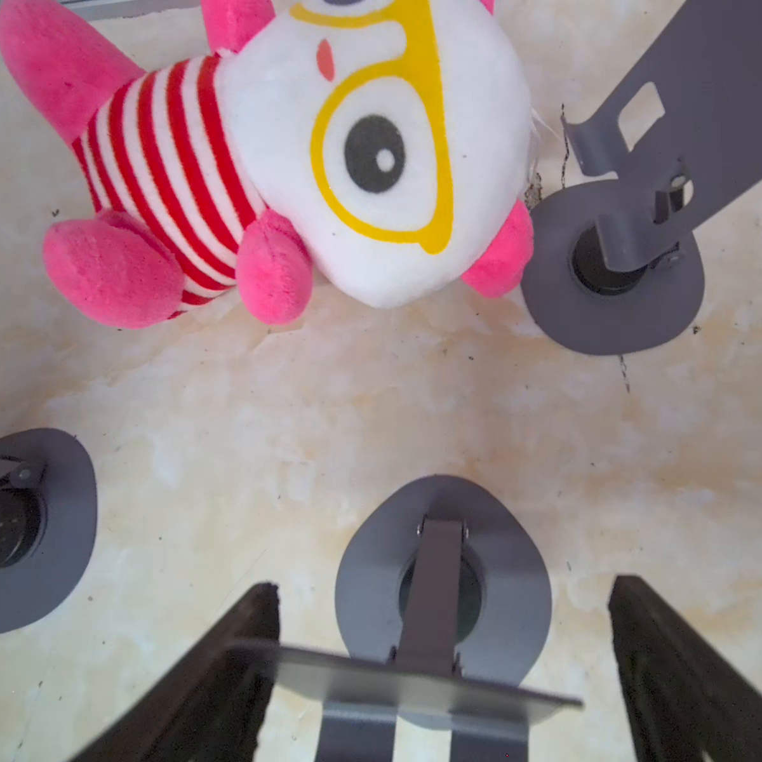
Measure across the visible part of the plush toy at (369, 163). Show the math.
True size ≈ 17.4 cm
Endpoints: (79, 163), (526, 163)
Apparent size = 526 - 79 = 447 px
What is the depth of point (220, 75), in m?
0.15
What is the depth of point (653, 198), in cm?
13.7
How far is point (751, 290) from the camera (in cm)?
19.1
